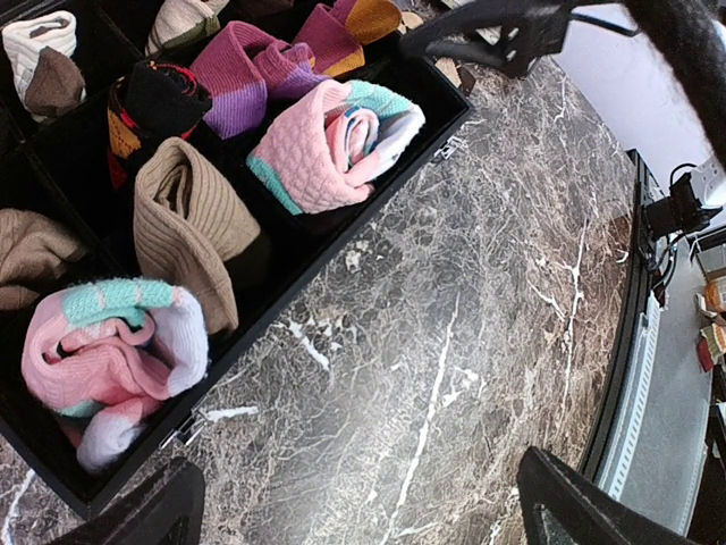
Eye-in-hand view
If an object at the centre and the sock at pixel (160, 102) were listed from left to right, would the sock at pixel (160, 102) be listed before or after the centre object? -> before
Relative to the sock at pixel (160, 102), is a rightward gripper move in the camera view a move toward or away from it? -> away from
